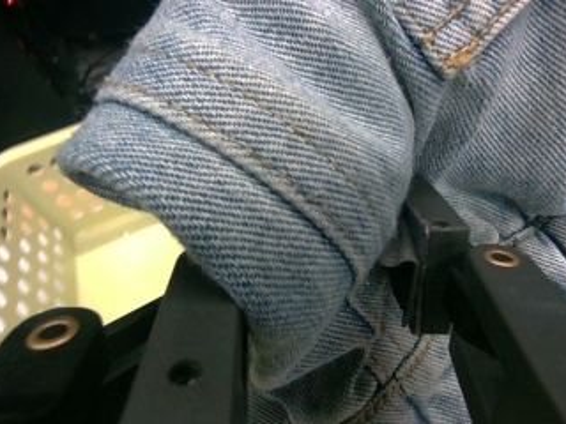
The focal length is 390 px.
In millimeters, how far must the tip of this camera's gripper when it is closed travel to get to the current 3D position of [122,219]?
256

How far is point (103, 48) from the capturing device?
5.743ft

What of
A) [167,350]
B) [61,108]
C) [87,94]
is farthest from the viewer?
[87,94]

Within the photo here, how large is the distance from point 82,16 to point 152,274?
65.48 inches

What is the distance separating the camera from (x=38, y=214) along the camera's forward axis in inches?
11.09

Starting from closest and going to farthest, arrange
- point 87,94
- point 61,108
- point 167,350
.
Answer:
point 167,350, point 61,108, point 87,94

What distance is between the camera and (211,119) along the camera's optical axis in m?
0.064

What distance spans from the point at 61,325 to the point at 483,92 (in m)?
0.097

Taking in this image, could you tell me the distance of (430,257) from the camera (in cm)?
7.6

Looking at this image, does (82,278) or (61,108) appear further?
(61,108)

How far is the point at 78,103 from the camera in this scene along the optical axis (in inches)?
56.88

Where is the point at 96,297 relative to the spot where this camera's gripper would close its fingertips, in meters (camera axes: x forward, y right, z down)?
(0.172, -0.150, 0.059)

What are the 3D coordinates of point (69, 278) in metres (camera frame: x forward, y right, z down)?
(0.287, -0.154, 0.048)

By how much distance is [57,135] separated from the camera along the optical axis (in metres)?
0.268

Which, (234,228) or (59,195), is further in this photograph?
(59,195)

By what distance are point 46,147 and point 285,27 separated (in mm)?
249

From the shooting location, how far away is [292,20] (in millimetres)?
69

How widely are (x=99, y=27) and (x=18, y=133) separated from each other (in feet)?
2.025

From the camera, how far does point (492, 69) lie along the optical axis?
0.270 feet

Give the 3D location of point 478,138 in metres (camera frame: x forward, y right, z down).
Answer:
(0.092, 0.049, -0.018)

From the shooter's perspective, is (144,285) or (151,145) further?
(144,285)

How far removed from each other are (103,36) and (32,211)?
1697 mm

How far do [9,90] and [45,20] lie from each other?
1.642 feet

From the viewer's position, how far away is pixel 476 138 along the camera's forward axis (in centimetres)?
9.2

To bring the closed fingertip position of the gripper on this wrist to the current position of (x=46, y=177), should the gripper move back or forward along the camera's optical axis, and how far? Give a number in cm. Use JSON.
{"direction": "forward", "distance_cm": 16.5}

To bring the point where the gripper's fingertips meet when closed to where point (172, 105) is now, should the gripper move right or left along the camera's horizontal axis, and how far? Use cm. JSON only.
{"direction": "left", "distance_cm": 3.5}

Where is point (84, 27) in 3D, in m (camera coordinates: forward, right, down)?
(1.594, -0.799, -0.746)
